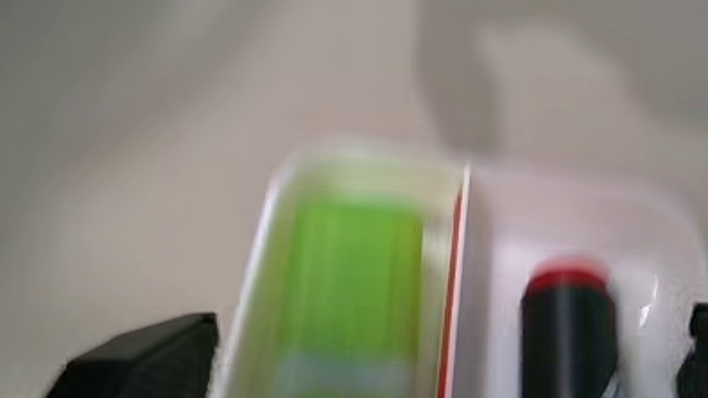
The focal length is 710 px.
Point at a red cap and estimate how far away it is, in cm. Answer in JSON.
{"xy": [560, 273], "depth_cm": 14.4}
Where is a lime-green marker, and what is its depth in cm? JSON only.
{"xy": [348, 336], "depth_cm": 13.3}
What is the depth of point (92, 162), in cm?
16.1
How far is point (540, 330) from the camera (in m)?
0.141
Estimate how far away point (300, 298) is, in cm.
13.5
